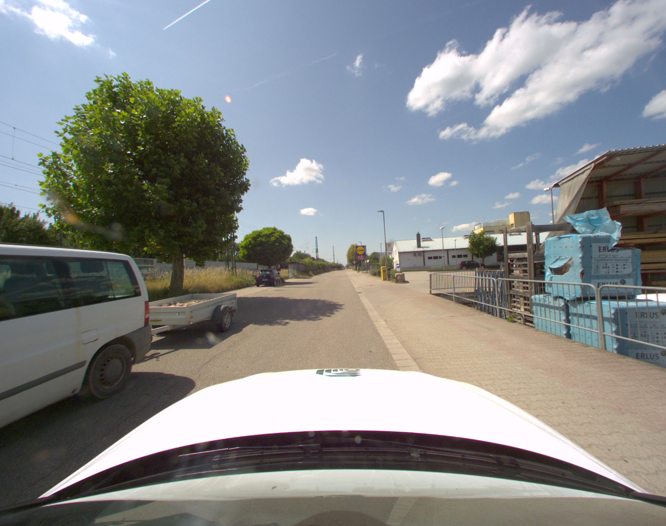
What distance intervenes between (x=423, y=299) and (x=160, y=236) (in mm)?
10085

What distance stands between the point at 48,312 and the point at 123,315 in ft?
2.93

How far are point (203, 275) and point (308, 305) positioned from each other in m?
10.3

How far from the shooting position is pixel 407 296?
12.1 metres

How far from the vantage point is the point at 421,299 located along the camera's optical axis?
1095 cm

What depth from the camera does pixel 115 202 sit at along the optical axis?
936cm

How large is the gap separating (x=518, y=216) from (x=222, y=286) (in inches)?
3354

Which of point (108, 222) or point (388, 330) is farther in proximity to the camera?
point (108, 222)

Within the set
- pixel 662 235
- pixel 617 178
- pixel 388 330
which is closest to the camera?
pixel 388 330

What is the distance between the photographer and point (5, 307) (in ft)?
7.95

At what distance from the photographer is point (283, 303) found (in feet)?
38.5

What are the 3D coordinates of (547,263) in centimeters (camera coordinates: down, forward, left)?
(2, 597, -474)

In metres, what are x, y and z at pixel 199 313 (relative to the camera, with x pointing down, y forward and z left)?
(1.14, 6.15, 3.03)

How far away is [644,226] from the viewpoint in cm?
1161

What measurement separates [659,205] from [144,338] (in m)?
17.4

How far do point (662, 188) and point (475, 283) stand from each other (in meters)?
11.0

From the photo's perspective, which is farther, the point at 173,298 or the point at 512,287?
the point at 512,287

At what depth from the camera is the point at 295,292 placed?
657 inches

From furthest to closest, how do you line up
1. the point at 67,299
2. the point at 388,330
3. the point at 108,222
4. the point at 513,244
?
the point at 513,244 > the point at 108,222 > the point at 388,330 > the point at 67,299

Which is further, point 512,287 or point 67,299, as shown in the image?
point 512,287

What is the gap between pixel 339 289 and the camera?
1829 centimetres

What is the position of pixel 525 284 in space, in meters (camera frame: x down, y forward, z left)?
(0.51, 6.29, -4.51)

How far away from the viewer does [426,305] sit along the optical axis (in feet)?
30.9
